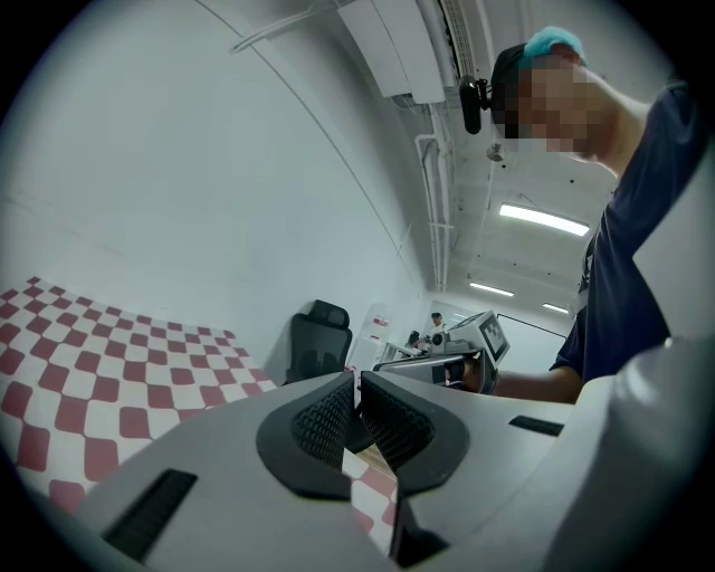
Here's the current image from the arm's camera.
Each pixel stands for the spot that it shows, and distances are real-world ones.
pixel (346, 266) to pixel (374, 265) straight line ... 0.38 m
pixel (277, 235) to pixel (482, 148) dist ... 2.14 m
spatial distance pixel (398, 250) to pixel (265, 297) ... 1.47 m
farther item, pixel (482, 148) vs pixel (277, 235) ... pixel (482, 148)
